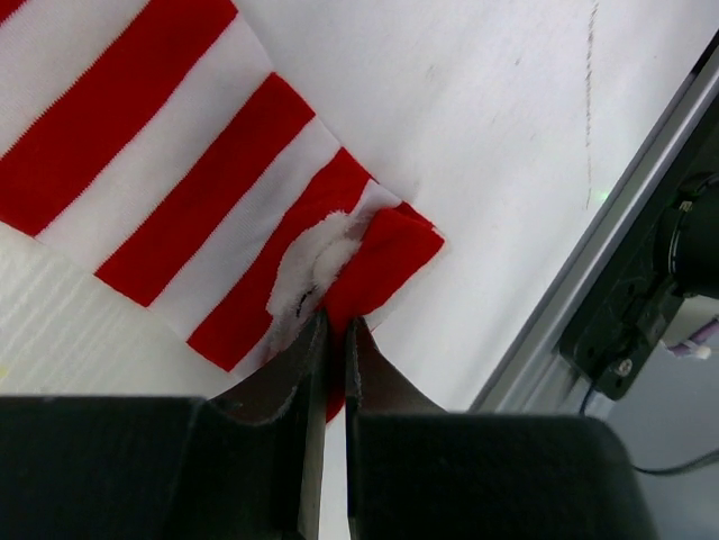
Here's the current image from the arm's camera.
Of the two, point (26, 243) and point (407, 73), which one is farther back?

Point (407, 73).

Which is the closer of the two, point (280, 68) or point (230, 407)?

Point (230, 407).

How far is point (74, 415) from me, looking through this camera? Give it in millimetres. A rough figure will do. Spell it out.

Thirty-four millimetres.

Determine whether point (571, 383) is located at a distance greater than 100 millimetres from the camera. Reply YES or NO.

YES.

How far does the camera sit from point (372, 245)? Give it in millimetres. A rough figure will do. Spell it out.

One hundred forty-eight millimetres.

